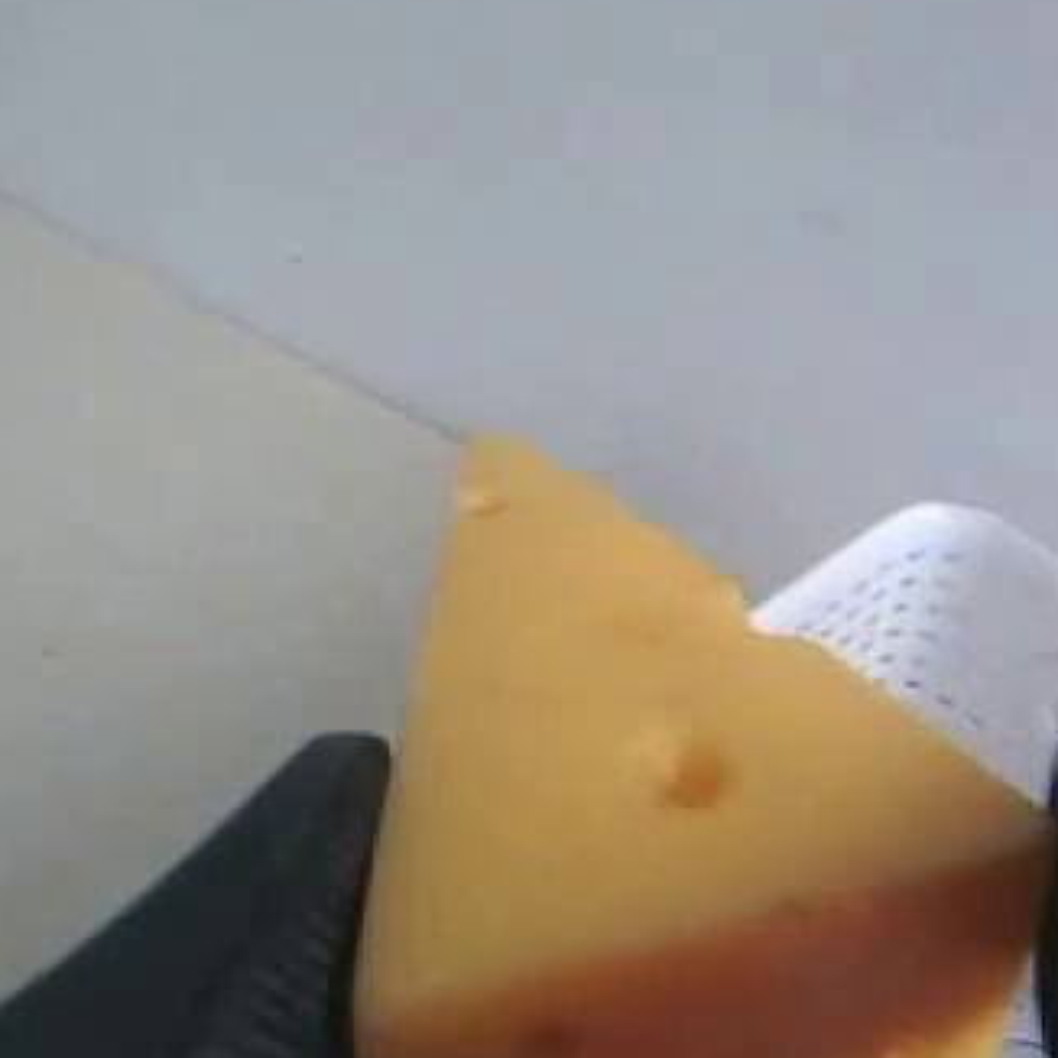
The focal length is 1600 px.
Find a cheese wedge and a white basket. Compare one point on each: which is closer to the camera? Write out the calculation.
Cheese wedge: at (699, 916), depth ≈ 10.4 cm
White basket: at (946, 602), depth ≈ 36.9 cm
Comparison: 10.4 < 36.9
Answer: cheese wedge
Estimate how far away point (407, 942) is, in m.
0.099
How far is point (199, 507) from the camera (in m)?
0.453
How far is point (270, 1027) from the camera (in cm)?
9.2
